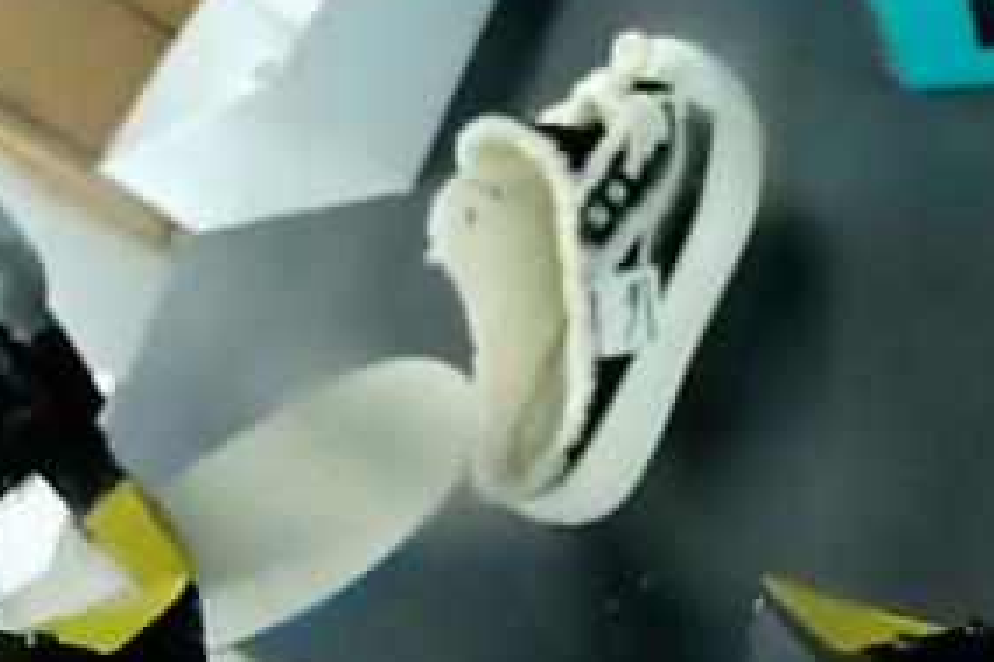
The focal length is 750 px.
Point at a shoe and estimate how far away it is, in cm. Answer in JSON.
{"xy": [593, 260], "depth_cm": 29.3}
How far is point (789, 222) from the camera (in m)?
0.34
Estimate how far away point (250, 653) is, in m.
0.44
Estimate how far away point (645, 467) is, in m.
0.33
